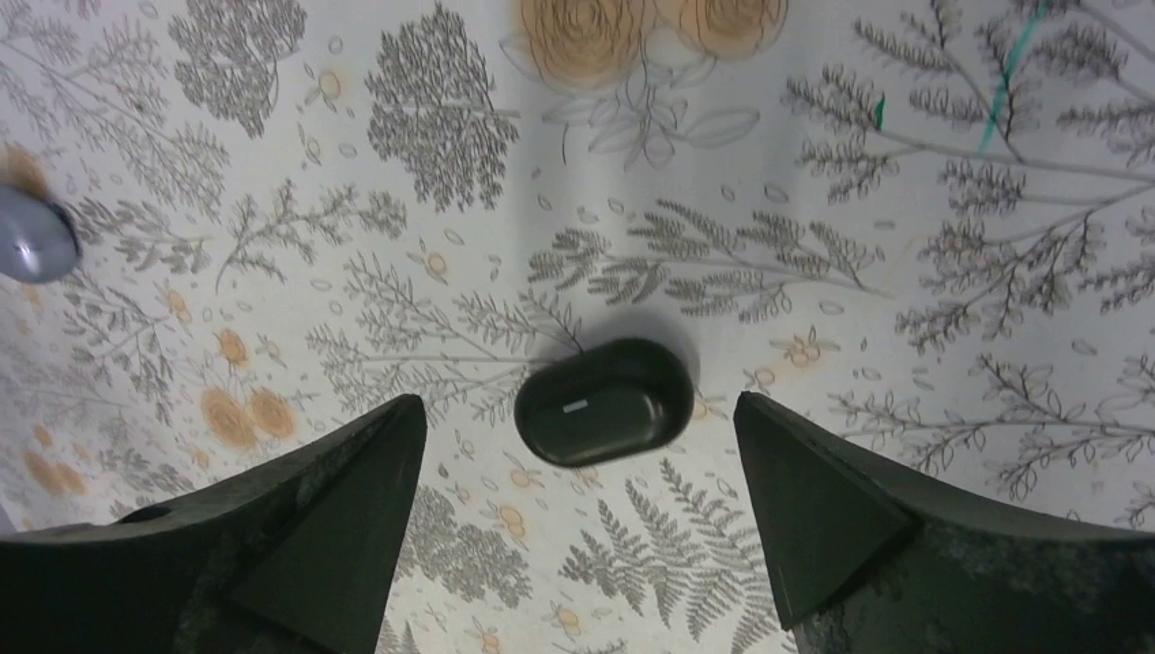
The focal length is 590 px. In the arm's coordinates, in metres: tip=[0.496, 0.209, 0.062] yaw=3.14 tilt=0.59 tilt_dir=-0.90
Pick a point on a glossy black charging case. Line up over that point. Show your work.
Glossy black charging case: pixel (604, 408)
Going straight down, the gripper lands at: (637, 336)
Gap right in the image: about -0.006 m
Gap up in the image: about -0.021 m
Image right, in the arm's axes = (cos(yaw), sin(yaw)) = (cos(3.14), sin(3.14)) = (-1.000, 0.002)
Image up, in the arm's axes = (-sin(yaw), cos(yaw)) = (-0.002, -1.000)
Move = gap right * image right + gap up * image up = -0.006 * (-1.000, 0.002) + (-0.021) * (-0.002, -1.000) = (0.006, 0.021) m
Goal = tip + move = (0.496, 0.209) + (0.006, 0.021) = (0.502, 0.230) m
Distance to move = sqrt(0.006^2 + 0.021^2) = 0.022 m
Lined up before moving (within 0.02 m)? 0.022 >= 0.02, so no
